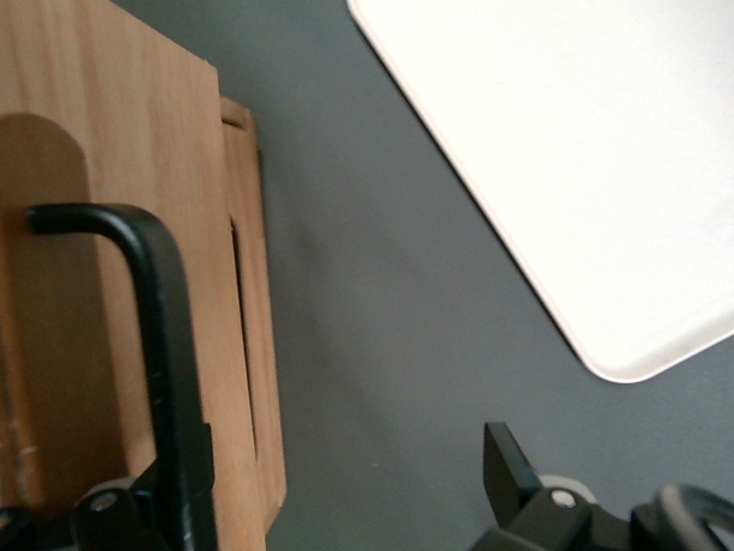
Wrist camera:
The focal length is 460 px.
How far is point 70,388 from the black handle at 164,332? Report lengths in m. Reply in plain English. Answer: About 0.040 meters, straight-line.
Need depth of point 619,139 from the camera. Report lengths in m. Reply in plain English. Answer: 0.331 meters, roughly.
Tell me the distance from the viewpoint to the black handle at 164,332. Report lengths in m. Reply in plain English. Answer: Depth: 0.108 meters.
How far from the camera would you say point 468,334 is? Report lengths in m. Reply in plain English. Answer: About 0.374 meters from the camera.
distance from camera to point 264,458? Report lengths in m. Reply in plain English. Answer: About 0.368 meters.
